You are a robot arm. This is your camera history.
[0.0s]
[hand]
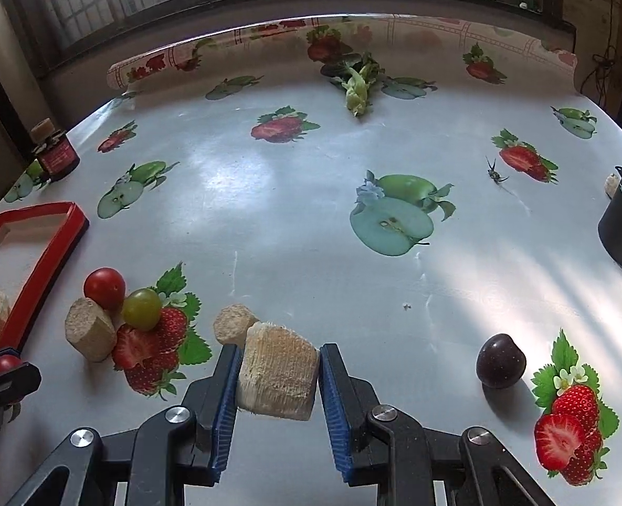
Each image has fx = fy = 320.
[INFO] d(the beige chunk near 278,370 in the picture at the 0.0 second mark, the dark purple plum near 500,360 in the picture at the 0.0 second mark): 4 inches.
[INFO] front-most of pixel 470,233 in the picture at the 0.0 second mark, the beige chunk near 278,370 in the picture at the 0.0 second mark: The beige chunk near 278,370 in the picture at the 0.0 second mark.
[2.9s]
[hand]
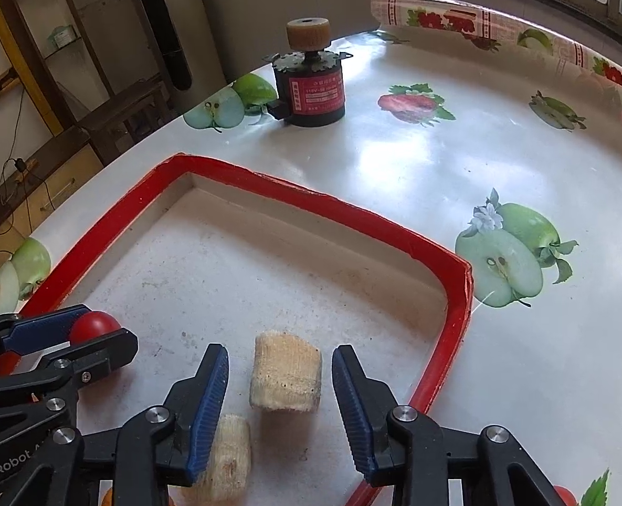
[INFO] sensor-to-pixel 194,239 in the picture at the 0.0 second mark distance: 9 inches.
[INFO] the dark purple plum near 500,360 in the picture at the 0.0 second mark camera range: 5 inches.
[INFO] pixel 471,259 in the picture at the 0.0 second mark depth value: 8 inches.
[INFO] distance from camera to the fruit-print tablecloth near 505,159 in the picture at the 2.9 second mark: 9 inches.
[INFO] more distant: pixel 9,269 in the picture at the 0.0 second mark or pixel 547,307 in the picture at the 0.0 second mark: Pixel 9,269 in the picture at the 0.0 second mark.
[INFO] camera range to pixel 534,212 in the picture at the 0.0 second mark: 9 inches.
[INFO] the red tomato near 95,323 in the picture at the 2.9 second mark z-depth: 5 inches.
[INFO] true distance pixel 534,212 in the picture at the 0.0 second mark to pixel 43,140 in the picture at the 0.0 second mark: 23 inches.
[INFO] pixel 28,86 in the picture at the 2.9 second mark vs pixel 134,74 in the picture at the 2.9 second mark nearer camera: Pixel 28,86 in the picture at the 2.9 second mark.
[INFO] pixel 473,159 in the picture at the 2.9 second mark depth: 9 inches.
